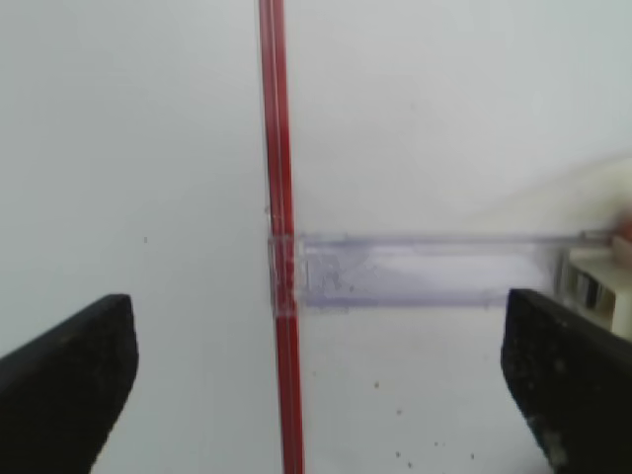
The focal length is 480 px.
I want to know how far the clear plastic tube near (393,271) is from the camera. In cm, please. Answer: approx. 23.0 cm
